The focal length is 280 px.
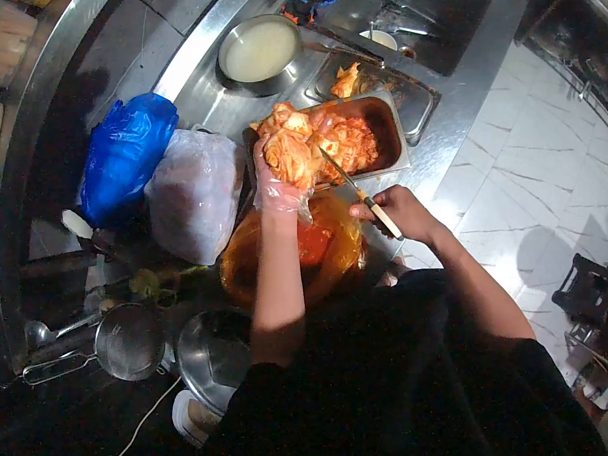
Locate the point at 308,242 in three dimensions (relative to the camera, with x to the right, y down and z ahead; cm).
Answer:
(1.1, 3.5, 67.1)

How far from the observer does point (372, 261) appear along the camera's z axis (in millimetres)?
653

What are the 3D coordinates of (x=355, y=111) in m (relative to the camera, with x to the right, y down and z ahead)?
(0.105, -0.245, 0.542)

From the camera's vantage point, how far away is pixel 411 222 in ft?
1.257

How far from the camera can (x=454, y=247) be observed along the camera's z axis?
13.95 inches

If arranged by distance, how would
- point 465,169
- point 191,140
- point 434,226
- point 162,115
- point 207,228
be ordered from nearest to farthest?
point 434,226 < point 162,115 < point 191,140 < point 207,228 < point 465,169

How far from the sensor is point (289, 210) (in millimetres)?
430

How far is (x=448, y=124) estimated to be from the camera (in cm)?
59.0

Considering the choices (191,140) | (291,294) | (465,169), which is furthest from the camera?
(465,169)

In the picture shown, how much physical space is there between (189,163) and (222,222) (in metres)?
0.159

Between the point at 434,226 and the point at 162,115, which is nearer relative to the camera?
the point at 434,226

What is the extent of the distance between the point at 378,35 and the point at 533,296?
165.2 centimetres

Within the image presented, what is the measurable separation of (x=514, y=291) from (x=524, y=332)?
4.466 feet

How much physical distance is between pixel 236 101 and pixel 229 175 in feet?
0.839

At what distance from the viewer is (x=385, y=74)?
1.983 feet

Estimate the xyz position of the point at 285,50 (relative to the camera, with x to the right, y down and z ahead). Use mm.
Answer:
(-52, -414, 557)

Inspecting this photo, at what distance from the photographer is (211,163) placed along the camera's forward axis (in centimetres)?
56.2

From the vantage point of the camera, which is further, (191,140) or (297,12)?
(297,12)

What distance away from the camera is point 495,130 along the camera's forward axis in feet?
4.024

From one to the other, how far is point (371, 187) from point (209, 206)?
38.0 cm

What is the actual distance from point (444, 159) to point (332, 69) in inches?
14.46

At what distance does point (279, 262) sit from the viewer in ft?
1.406

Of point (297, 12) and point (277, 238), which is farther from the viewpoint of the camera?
point (297, 12)
